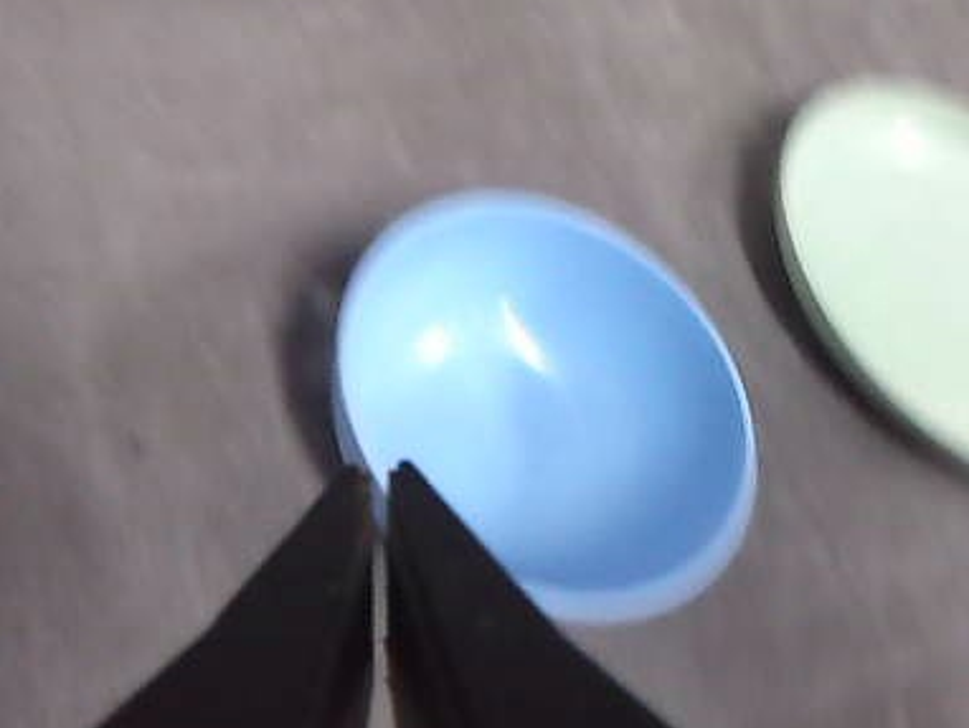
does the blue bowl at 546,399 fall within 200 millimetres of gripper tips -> no
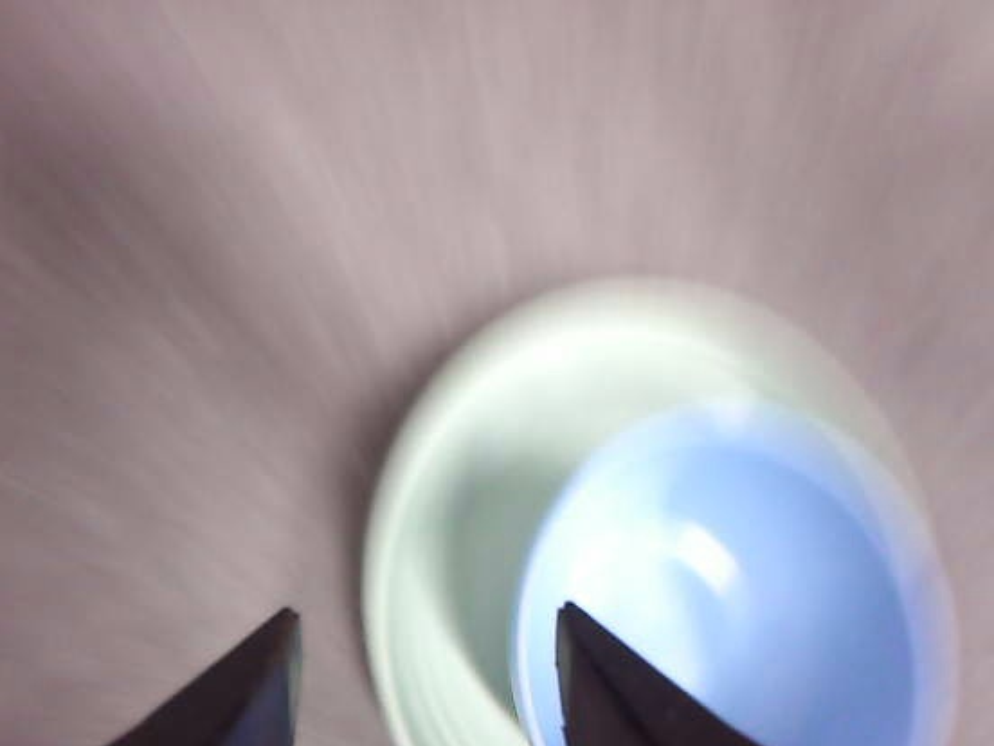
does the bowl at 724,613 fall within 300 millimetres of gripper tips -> yes
